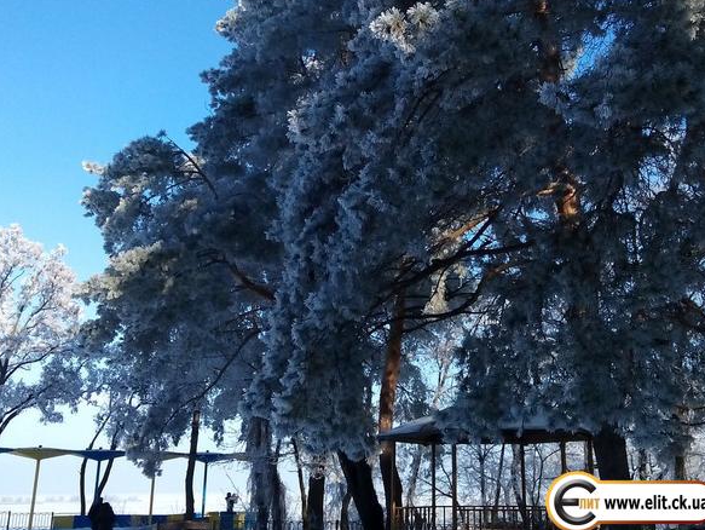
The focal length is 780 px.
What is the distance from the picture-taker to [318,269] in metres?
10.9

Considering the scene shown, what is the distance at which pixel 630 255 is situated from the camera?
420 inches

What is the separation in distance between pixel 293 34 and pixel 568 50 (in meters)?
5.79

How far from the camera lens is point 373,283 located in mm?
11373

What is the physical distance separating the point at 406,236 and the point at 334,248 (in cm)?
100

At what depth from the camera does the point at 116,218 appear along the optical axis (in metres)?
16.8

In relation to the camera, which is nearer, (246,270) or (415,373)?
(246,270)

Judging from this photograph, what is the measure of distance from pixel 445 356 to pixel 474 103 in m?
21.1

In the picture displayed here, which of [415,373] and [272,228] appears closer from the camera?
[272,228]

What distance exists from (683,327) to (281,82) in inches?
354

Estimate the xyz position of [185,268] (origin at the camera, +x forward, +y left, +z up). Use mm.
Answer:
(14365, 3053, -55)

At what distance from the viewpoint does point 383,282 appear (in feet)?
40.2

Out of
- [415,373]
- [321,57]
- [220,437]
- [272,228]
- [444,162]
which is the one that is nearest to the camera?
[444,162]

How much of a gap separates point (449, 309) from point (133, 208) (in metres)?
7.67

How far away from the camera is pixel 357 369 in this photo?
36.7ft

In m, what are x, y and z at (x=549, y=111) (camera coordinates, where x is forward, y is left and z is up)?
(10.35, -2.62, 2.03)

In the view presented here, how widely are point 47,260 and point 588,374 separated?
30.4 meters

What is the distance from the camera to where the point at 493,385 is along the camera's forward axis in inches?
418

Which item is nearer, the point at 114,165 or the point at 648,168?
the point at 648,168

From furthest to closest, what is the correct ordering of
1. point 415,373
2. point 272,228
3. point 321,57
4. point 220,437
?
point 220,437
point 415,373
point 321,57
point 272,228

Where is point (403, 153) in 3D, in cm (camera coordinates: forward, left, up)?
(1014, -66, 145)

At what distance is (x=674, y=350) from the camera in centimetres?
1157

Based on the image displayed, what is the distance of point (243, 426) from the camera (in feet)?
93.4
